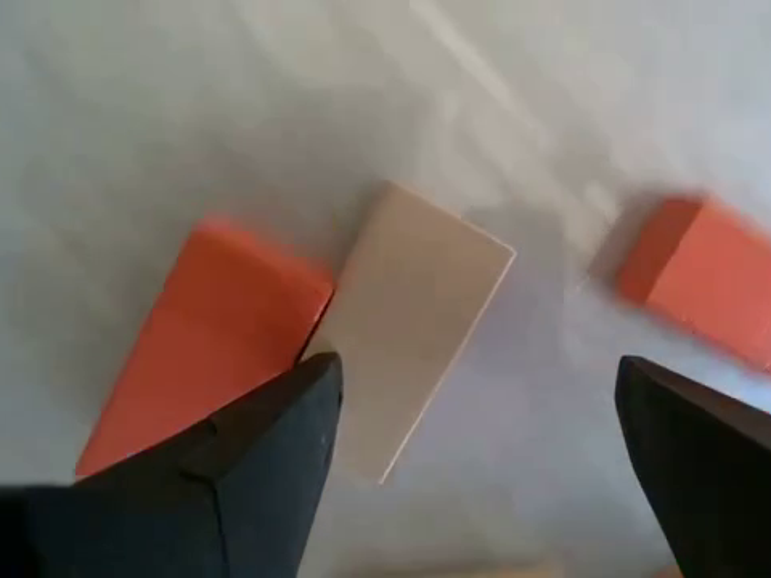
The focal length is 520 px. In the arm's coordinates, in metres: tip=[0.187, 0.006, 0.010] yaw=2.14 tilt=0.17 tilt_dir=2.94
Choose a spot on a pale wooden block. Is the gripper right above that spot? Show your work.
Pale wooden block: at (408, 326)
Going straight down, the gripper lands at: (468, 347)
Offset right in the image ≈ -0.015 m
Offset up in the image ≈ 0.011 m
Image right, in the arm's axes = (cos(yaw), sin(yaw)) = (cos(2.14), sin(2.14)) = (-0.539, 0.842)
Image up, in the arm's axes = (-sin(yaw), cos(yaw)) = (-0.842, -0.539)
Move = offset right × image right + offset up × image up = -0.015 × (-0.539, 0.842) + 0.011 × (-0.842, -0.539) = (-0.001, -0.019) m
Target = tip + move = (0.187, 0.006) + (-0.001, -0.019) = (0.186, -0.013) m
Length of the move = √((-0.001)² + (-0.019)²) = 0.019 m
Lined up (within 0.02 m)? 0.019 < 0.02, so yes
